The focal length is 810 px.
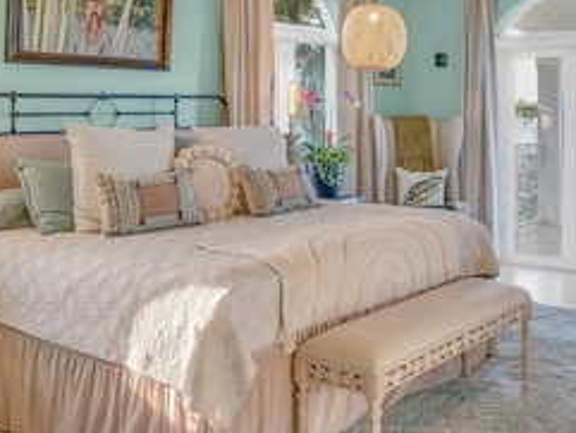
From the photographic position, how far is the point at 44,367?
3586mm

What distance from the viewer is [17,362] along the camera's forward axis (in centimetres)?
374

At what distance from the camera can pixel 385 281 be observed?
11.8 feet

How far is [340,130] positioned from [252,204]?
2251mm

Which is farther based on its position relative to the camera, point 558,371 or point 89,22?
point 89,22

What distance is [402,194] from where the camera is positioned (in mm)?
6457

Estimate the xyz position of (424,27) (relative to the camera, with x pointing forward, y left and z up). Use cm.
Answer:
(697, -119, 166)

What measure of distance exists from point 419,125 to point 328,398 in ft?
12.2

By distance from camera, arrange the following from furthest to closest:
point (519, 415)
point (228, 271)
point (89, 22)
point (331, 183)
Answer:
point (331, 183), point (89, 22), point (519, 415), point (228, 271)

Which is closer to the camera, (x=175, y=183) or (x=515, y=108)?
(x=175, y=183)

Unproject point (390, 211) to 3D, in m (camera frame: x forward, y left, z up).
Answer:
(4.30, -0.55, 0.03)

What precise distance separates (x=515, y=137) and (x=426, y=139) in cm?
77

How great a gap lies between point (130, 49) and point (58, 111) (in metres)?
0.56

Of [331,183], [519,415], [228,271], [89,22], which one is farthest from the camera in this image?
[331,183]

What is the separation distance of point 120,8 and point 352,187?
2.40m

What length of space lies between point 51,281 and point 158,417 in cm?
78

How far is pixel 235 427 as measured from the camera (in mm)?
3020

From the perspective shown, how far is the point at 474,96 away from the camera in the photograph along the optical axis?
21.6ft

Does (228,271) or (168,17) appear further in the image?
(168,17)

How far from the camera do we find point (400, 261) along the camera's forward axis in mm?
3696

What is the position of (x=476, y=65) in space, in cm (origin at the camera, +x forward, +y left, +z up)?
(654, -156, 124)

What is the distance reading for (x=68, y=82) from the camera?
16.0 feet

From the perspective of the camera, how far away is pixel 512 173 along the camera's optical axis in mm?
6765
